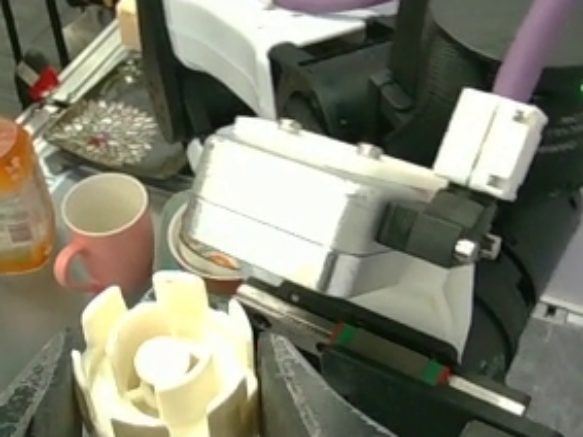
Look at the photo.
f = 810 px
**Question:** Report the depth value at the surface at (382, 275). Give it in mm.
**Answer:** 174 mm

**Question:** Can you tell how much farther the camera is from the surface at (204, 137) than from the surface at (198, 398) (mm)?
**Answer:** 411 mm

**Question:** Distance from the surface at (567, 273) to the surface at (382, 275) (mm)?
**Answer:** 693 mm

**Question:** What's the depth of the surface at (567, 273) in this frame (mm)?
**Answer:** 820 mm

